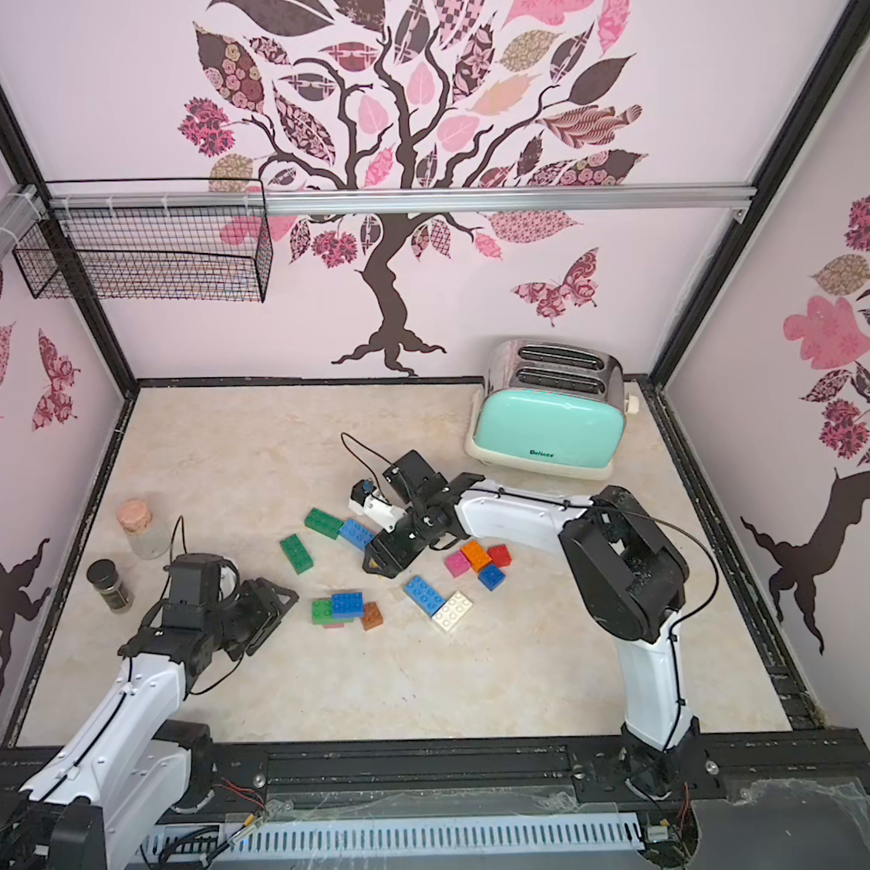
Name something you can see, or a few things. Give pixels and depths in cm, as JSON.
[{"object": "mint green toaster", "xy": [555, 409], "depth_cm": 95.7}, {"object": "small dark labelled bottle", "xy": [102, 573], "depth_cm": 83.8}, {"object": "black wire basket", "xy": [207, 257], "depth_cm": 83.2}, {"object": "white lego plate brick", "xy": [451, 611], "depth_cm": 88.6}]
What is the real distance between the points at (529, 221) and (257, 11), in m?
0.54
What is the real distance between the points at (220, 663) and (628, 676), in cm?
57.5
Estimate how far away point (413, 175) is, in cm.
93.6
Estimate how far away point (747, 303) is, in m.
1.07
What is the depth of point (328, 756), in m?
0.78
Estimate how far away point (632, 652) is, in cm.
57.9
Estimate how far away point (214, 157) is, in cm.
90.3
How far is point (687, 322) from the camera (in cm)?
113.9
